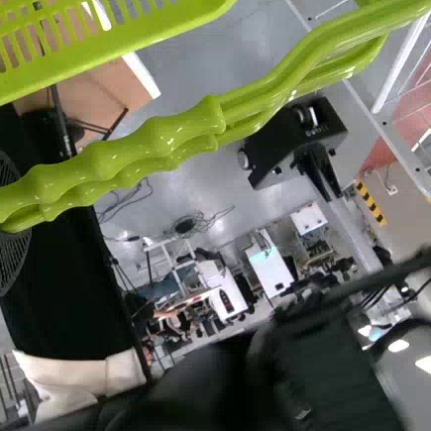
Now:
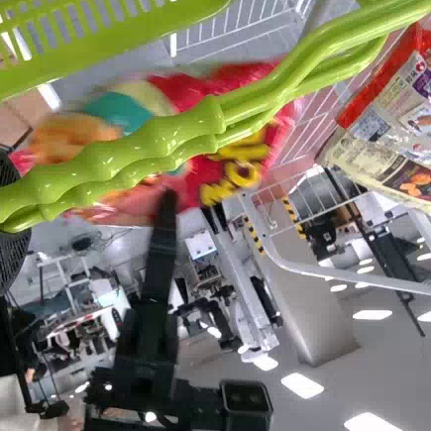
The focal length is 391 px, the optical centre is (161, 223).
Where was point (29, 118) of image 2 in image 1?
[123, 99]
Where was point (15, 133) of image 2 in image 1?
[111, 115]
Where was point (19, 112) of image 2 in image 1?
[113, 93]
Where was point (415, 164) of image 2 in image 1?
out of view
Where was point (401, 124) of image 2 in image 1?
out of view
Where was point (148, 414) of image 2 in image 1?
hidden
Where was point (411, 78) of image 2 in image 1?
out of view
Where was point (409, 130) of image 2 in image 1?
out of view
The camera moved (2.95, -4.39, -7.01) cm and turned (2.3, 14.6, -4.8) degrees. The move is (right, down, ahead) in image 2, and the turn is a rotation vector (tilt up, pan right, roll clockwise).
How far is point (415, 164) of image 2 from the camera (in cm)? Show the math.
In image 1: out of view, so can't triangulate
Depth: about 51.6 cm
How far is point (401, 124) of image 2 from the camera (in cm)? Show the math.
In image 1: out of view, so can't triangulate
Depth: about 42.4 cm
